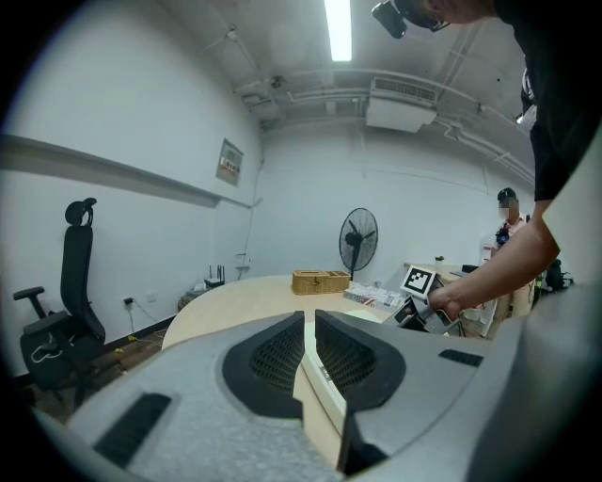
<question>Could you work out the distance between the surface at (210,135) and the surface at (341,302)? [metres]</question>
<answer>2.10</answer>
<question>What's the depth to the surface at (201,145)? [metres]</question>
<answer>1.20</answer>
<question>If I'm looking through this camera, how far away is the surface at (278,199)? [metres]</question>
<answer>2.31</answer>
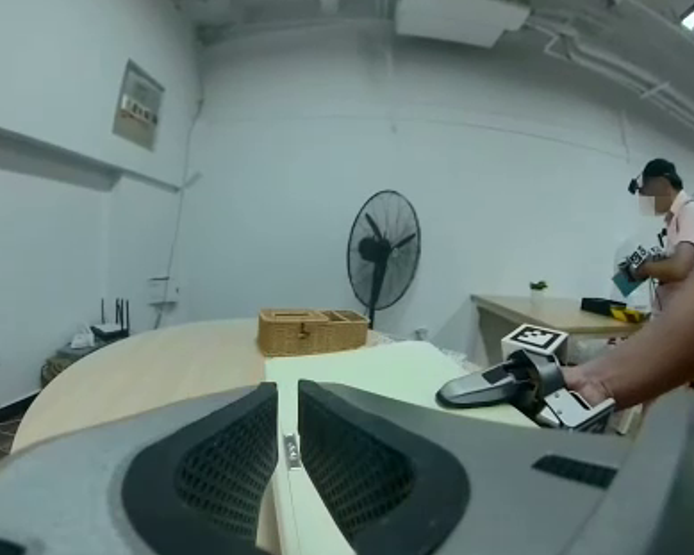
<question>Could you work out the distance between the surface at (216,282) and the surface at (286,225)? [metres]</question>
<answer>0.80</answer>
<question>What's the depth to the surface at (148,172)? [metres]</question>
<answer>1.54</answer>
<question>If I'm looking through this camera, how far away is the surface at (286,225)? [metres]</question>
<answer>2.14</answer>
